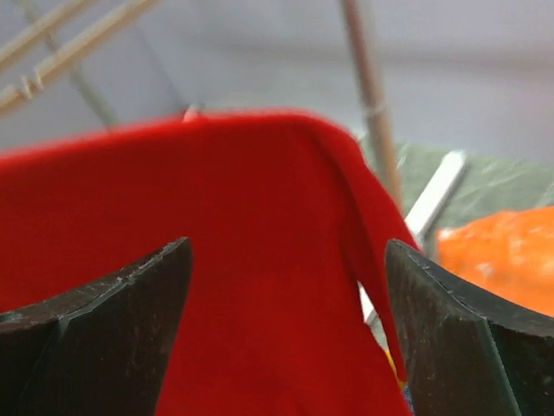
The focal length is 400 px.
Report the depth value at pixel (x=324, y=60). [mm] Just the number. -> 677
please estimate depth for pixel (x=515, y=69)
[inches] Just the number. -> 19.4
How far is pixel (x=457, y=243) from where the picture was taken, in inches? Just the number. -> 19.8
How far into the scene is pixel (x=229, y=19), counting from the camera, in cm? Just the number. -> 72.2
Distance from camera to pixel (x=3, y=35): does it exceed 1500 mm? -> no
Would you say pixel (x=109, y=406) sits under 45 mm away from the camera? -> no
